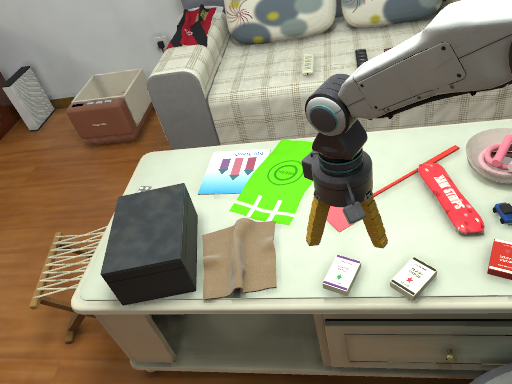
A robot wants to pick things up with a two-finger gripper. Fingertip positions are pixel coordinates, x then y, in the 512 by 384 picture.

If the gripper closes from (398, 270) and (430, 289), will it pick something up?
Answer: Yes

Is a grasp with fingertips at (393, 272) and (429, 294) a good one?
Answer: Yes

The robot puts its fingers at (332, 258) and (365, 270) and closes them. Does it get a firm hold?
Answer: Yes

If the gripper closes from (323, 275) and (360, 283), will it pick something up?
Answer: Yes

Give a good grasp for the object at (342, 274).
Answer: [[326, 271], [359, 282]]

